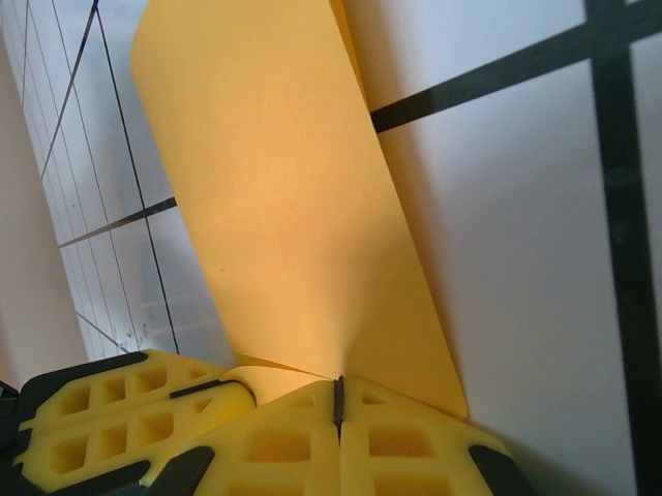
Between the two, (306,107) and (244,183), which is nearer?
(306,107)

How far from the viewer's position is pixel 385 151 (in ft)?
0.239

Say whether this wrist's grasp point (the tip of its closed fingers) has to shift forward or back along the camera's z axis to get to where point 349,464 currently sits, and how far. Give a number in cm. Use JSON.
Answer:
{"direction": "back", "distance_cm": 3.4}

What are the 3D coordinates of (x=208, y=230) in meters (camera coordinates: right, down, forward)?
(-0.042, -0.007, 0.139)

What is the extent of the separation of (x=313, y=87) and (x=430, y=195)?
0.033 metres

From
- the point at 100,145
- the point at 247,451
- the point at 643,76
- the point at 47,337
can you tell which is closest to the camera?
the point at 643,76

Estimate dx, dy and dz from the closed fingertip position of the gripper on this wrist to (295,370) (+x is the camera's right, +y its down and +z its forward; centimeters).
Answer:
(-1.2, -0.1, 2.2)

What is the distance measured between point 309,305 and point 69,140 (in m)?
0.322

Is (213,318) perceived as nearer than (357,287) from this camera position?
No

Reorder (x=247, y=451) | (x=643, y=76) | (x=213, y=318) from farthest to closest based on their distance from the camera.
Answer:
(x=213, y=318) > (x=247, y=451) > (x=643, y=76)

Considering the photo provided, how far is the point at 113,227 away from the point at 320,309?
225mm

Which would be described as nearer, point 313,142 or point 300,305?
point 313,142

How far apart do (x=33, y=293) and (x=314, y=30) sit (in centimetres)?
69.5

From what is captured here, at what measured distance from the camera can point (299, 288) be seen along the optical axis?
103mm

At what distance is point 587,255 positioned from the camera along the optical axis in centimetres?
5.1

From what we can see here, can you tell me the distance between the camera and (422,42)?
0.062m

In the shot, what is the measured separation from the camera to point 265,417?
2.85 inches

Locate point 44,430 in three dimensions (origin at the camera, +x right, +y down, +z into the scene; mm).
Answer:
(-87, 55, 124)

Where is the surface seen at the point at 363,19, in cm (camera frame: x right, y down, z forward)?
(0.6, -4.0, 7.0)

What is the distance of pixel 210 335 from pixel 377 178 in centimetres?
11.8

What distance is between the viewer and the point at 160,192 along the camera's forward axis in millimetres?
175

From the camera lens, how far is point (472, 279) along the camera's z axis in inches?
2.54

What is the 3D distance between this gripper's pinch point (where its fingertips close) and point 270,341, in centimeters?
3.7

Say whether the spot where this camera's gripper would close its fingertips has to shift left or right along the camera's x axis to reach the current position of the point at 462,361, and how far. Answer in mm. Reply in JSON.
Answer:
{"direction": "right", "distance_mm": 20}

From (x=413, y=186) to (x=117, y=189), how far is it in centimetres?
21.7

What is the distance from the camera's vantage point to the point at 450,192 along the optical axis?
0.211ft

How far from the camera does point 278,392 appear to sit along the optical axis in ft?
0.408
